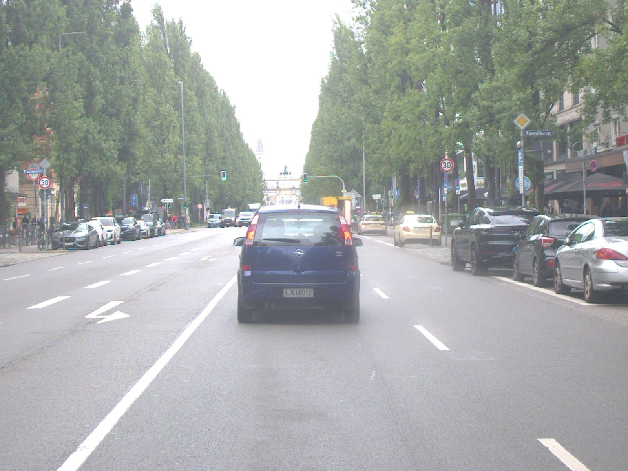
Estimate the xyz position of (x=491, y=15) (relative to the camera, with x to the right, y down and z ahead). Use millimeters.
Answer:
(8089, -9943, 61209)

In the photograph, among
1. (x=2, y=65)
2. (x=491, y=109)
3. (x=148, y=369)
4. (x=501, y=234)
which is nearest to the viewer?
(x=148, y=369)

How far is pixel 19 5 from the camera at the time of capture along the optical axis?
239 feet

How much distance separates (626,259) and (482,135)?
41699mm

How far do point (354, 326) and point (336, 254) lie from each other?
3.34 ft

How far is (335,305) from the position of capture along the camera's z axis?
17.9 m

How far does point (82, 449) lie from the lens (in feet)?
28.0

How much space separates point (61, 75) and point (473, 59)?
23.2 meters

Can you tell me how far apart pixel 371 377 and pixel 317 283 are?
16.5 ft

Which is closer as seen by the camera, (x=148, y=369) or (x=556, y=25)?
(x=148, y=369)

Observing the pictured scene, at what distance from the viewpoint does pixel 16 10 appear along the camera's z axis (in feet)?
241

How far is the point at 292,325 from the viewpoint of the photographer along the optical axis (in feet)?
58.5

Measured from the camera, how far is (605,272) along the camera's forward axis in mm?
21846

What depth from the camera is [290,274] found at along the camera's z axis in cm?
1741

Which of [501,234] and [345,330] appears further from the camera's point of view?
[501,234]

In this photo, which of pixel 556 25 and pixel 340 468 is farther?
pixel 556 25

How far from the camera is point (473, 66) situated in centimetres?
5793

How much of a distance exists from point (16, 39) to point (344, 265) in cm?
5313

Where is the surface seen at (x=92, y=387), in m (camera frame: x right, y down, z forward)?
(-1.91, 1.30, 11.55)

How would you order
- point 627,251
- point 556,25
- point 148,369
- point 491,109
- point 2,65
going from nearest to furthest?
1. point 148,369
2. point 627,251
3. point 556,25
4. point 491,109
5. point 2,65

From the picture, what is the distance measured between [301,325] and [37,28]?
56.9m

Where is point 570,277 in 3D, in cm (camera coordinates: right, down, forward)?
(470, 77, 2471)

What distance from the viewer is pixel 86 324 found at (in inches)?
715
